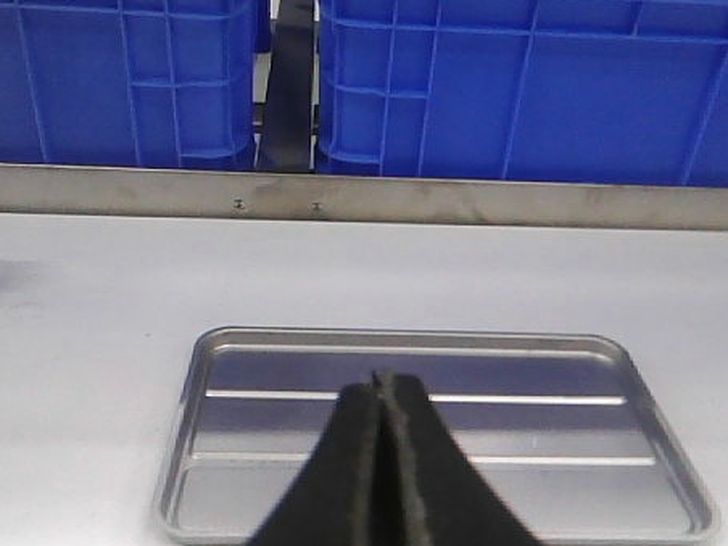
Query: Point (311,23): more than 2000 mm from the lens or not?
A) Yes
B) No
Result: B
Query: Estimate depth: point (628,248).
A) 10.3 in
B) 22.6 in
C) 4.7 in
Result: B
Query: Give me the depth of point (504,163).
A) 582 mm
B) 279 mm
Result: A
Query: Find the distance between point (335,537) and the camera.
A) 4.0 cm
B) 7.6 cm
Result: B
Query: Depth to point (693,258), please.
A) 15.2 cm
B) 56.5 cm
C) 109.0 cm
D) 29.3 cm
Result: B
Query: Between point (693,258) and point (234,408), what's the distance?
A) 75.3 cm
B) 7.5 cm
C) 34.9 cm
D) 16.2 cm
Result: C
